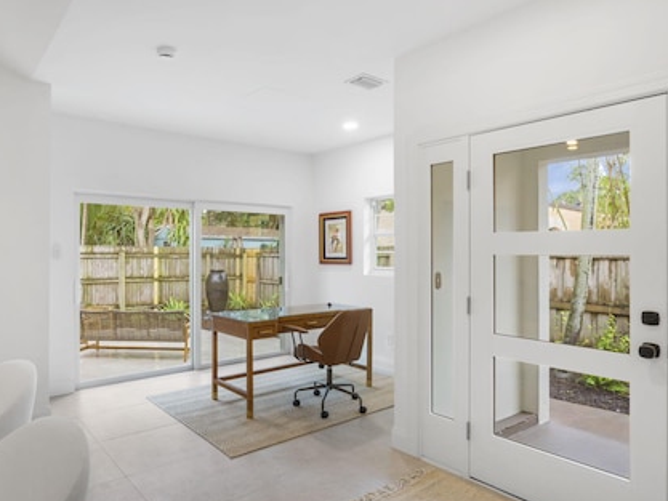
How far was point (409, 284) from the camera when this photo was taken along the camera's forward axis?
315 centimetres

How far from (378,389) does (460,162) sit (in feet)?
8.55

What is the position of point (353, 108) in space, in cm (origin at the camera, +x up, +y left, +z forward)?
(129, -15, 430)

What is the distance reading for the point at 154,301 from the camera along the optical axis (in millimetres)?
4974

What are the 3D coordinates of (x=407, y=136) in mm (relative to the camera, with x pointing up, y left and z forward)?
(739, -460, 3130)

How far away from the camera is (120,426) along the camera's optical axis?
3.46 metres

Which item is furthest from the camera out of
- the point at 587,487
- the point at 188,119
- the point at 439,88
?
the point at 188,119

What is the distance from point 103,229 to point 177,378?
68.7 inches

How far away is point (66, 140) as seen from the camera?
4199 millimetres

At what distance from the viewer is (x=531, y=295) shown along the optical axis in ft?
8.87

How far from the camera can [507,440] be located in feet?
8.95

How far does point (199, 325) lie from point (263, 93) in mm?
2706

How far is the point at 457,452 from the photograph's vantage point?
293cm

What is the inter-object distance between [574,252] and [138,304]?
4120 mm

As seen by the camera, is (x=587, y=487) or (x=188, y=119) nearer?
(x=587, y=487)

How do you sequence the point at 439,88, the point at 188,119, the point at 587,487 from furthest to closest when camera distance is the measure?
the point at 188,119 > the point at 439,88 > the point at 587,487

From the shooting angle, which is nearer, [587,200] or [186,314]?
[587,200]

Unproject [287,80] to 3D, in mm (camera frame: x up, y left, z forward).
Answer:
(1311, 372, 3590)

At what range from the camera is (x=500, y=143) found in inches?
108

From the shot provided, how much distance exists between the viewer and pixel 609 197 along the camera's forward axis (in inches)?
95.9

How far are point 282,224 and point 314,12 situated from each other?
3.67 metres

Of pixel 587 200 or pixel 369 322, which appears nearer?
pixel 587 200

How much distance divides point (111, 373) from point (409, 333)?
3.25m
